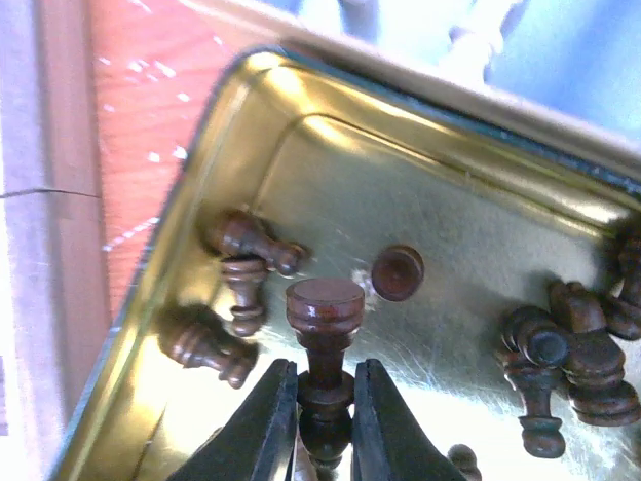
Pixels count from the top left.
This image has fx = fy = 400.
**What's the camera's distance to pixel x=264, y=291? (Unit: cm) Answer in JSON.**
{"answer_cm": 14.8}

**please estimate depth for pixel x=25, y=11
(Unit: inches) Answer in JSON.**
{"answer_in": 5.9}

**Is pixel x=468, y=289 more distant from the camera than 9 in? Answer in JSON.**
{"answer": false}

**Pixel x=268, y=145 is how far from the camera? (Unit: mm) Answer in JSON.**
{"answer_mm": 139}

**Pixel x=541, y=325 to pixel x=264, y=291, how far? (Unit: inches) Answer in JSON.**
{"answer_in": 3.5}

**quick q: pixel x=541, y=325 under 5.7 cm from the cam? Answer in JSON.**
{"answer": false}

